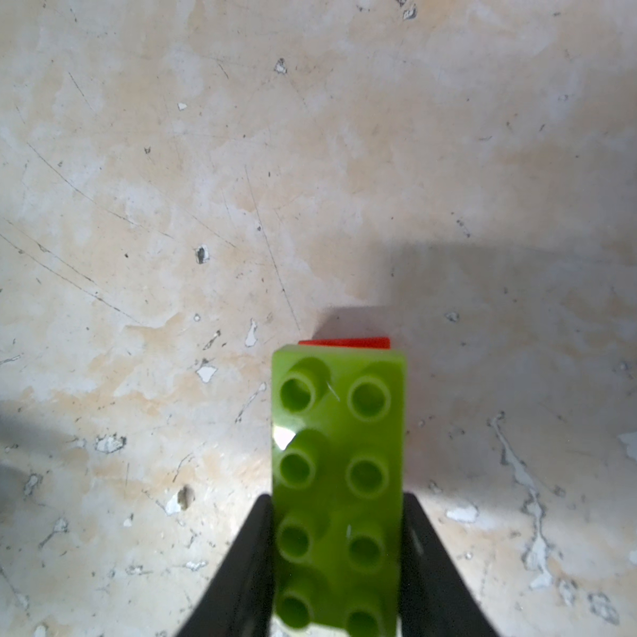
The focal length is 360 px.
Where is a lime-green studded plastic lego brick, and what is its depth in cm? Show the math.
Pixel: (336, 388)
Edge pixels: (272, 489), (401, 492)
Span in pixels = √((401 - 272)² + (492 - 489)²) = 129 px
Actual span ≈ 2.9 cm
Distance = focal length · actual span / span in pixels = 360 · 2.9 / 129 = 8.1 cm
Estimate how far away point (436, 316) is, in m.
0.131
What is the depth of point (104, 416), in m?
0.153
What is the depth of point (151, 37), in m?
0.157
